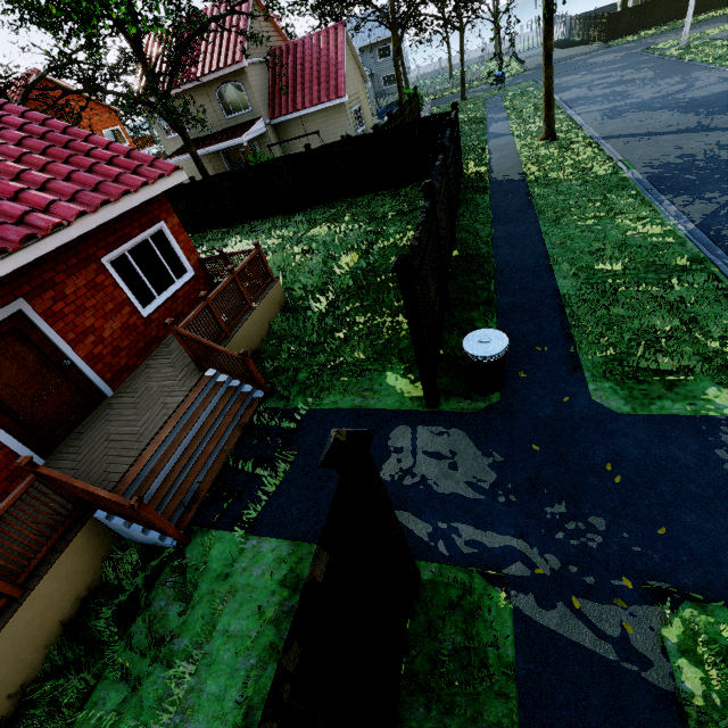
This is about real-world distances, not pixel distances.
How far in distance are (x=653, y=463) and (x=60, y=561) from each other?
749 centimetres

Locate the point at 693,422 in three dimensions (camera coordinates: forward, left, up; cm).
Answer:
(471, -427, -76)

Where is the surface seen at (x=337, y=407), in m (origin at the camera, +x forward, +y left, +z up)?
(6.45, 0.47, -0.78)

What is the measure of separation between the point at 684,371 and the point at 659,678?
4064 mm

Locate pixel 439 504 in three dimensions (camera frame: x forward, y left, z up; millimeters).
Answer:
(4691, -975, -1811)

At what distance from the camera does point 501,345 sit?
5402mm

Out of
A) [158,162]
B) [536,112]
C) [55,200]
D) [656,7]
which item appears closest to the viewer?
[55,200]

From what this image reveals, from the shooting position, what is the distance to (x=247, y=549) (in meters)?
4.83

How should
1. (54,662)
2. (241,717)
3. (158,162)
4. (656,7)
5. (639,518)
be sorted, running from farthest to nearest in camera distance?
(656,7) > (158,162) > (54,662) > (639,518) > (241,717)

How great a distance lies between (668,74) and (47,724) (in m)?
31.9

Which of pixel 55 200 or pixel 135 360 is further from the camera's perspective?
pixel 135 360

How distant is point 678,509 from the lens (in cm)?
400

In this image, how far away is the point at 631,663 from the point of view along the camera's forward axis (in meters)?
3.19

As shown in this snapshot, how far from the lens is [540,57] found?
137 feet

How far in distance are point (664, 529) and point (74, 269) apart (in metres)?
9.74

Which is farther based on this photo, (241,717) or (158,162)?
(158,162)

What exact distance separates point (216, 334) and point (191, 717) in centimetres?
581

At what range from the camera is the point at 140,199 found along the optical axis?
744cm

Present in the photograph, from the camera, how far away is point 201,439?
6.10 metres

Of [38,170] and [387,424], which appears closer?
[387,424]

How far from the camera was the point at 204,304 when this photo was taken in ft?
23.6

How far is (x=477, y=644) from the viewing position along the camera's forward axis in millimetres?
3533

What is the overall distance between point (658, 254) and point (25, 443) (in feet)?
41.0
